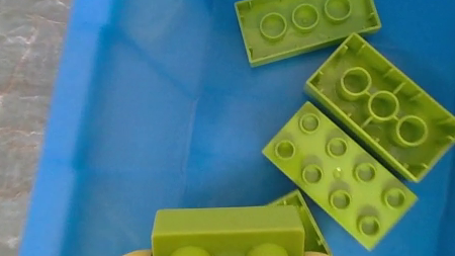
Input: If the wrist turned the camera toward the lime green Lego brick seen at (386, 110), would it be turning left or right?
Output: Right
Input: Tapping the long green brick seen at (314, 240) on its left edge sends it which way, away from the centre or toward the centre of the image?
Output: Away from the centre
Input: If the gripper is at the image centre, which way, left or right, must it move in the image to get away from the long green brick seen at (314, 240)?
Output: Left
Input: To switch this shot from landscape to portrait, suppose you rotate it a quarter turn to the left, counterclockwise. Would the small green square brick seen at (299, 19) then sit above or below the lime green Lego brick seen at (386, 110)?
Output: Below
